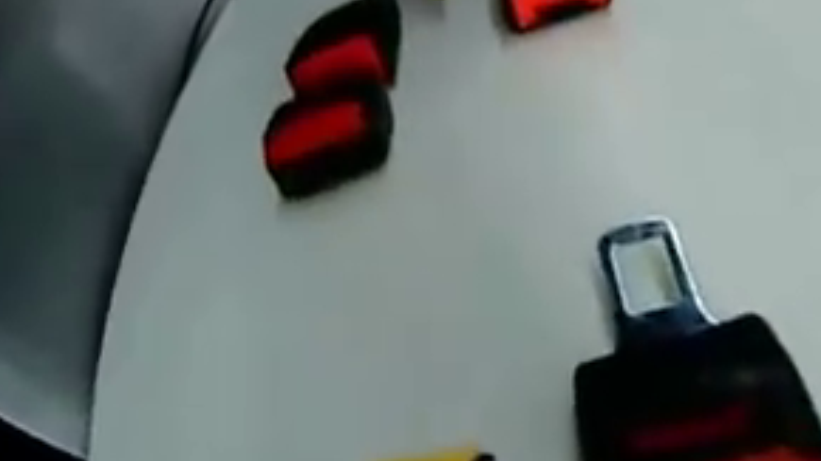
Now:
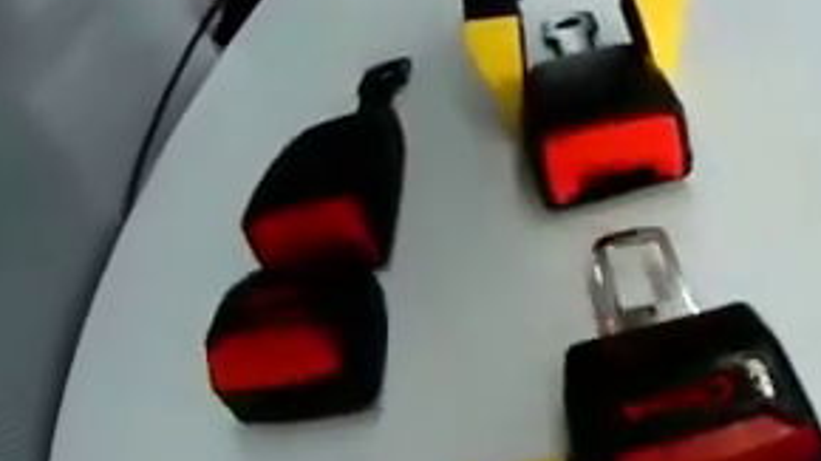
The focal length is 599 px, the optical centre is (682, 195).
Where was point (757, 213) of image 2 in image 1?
[662, 29]
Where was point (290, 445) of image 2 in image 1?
[325, 211]
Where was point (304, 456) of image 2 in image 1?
[336, 214]
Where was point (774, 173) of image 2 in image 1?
[677, 6]
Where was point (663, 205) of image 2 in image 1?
[595, 31]
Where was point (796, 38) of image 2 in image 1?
out of view
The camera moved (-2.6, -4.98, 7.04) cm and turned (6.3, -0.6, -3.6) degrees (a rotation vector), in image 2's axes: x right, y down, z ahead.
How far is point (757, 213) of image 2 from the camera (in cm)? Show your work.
Match in image 1: (662, 29)
Lens distortion: small
With the camera's turn undone = (662, 29) rotated by (-6.3, 0.6, 3.6) degrees = (677, 97)
Disparity in y = 97 - 213 = -116 px
Pixels from centre = 97 - 195 = -98 px
Depth = (focal length · move down - pixels from centre · move ahead) / disparity = (599 · (-4.98) - (-98) · 7.04) / (-116) = (-2983.02 - (-689.92)) / (-116) = -2293.1 / (-116) = 19.8 cm
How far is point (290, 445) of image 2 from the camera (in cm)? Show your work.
Match in image 1: (325, 211)
Lens distortion: too large to triangulate
Depth ≈ 12.9 cm
